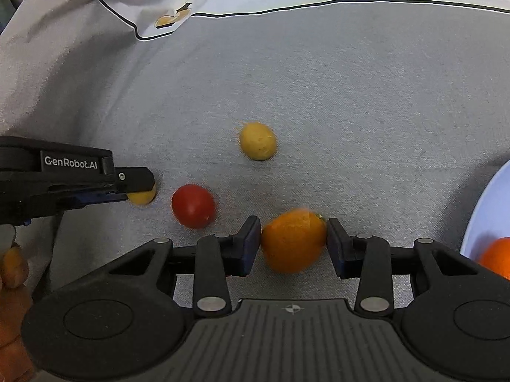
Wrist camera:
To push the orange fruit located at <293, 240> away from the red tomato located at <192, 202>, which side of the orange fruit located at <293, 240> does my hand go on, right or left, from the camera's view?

left

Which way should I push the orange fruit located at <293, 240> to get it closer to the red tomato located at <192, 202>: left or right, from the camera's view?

left

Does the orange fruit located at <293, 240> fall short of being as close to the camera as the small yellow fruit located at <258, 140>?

no

